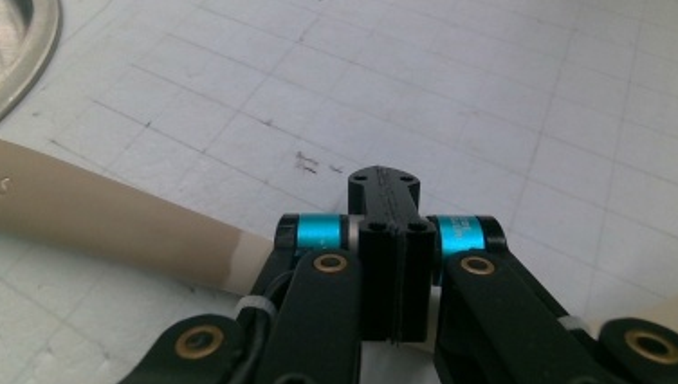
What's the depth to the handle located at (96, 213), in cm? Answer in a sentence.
In camera coordinates, the handle located at (96, 213) has a depth of 10.5 centimetres.
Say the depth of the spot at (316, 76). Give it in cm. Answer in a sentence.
In this image, the depth of the spot at (316, 76) is roughly 14.4 centimetres.
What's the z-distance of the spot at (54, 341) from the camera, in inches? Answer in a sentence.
The distance from the camera to the spot at (54, 341) is 3.9 inches.
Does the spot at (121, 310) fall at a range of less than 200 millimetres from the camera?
yes
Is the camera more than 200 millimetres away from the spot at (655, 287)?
no
